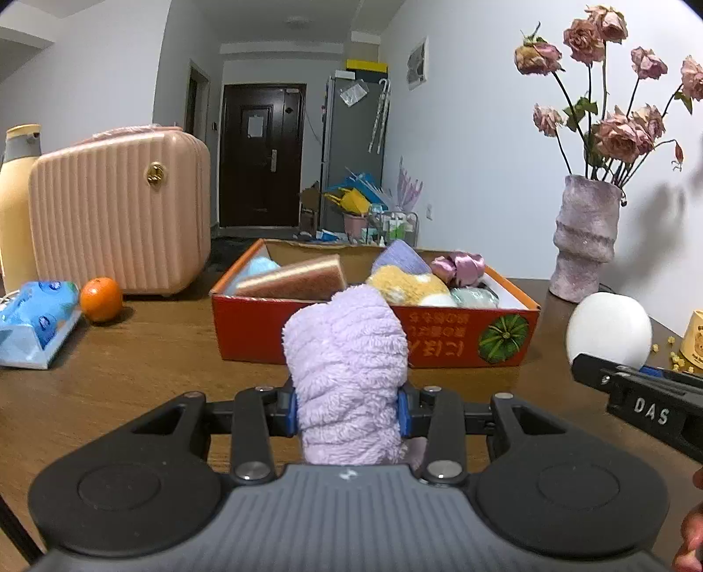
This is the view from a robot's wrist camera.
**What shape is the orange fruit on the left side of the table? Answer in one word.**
Round

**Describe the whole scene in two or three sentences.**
A black gripper holds a fluffy, pale purple item above a brown wooden table. Behind it are an open red box filled with soft-looking items, a pink ridged case, an orange fruit and a vase of dried pink flowers. In the background there are white walls and a dark door, and part of another black gripper shows at the right.

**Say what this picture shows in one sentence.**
A robot gripper is holding a fluffy, light purple item at a wooden table in a home-like room, with a box of soft-looking things behind it.

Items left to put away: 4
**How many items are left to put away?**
4 items

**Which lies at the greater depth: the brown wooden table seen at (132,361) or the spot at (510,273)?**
The spot at (510,273).

